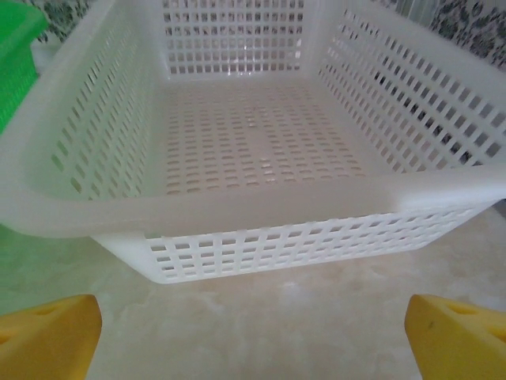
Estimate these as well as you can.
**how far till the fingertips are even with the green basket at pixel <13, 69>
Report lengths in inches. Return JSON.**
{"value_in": 6.4}

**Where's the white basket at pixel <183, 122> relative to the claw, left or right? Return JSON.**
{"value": "left"}

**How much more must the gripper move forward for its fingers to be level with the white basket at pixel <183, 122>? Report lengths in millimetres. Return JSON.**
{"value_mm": 253}

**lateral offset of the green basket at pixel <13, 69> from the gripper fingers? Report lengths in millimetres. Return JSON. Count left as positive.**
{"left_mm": 167}

